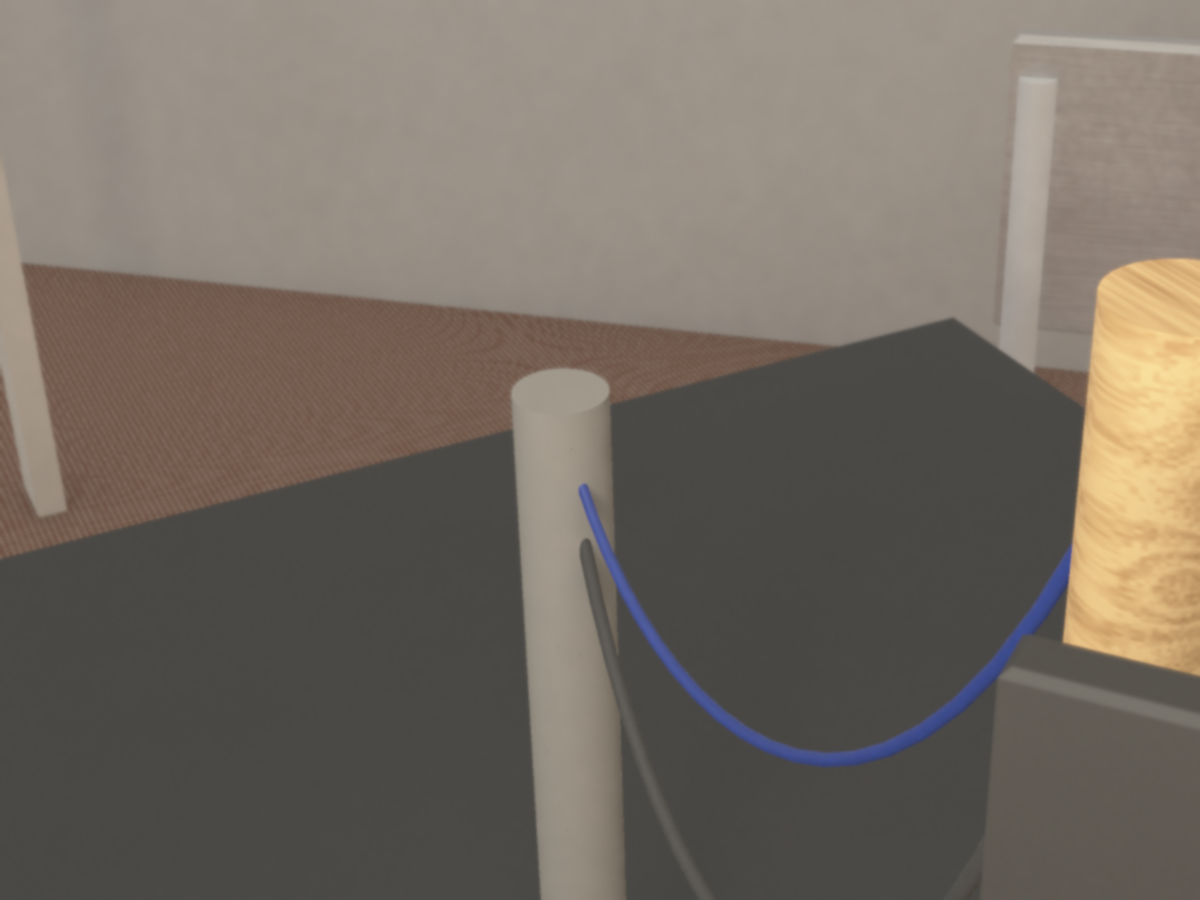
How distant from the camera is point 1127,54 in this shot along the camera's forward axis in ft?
4.844

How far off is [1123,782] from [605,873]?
457 mm

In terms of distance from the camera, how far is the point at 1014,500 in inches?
41.76

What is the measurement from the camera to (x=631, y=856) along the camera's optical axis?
0.833m

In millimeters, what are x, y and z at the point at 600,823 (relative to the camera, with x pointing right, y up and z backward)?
(0, -114, -632)

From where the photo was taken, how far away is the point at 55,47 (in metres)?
3.063

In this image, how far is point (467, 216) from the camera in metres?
3.005

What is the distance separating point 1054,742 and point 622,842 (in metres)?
0.457

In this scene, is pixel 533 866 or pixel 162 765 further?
pixel 162 765

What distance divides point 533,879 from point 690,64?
2.092 meters

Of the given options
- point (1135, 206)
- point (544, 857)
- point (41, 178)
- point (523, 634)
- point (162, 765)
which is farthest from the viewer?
point (41, 178)

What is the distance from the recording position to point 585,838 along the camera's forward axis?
2.078ft

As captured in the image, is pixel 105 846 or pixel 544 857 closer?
pixel 544 857

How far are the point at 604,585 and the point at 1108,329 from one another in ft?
0.985

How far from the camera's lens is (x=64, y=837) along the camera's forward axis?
0.854 meters

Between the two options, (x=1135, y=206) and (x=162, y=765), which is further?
(x=1135, y=206)

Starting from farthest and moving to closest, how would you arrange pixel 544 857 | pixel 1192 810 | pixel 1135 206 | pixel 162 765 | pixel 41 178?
pixel 41 178, pixel 1135 206, pixel 162 765, pixel 544 857, pixel 1192 810

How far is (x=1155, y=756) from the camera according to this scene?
0.645 ft

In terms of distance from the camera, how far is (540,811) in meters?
0.637

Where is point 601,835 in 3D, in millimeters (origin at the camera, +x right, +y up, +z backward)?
(0, -118, -635)

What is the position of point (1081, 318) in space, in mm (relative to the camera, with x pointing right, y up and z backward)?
(368, 101, -1585)

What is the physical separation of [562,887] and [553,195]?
7.735 ft
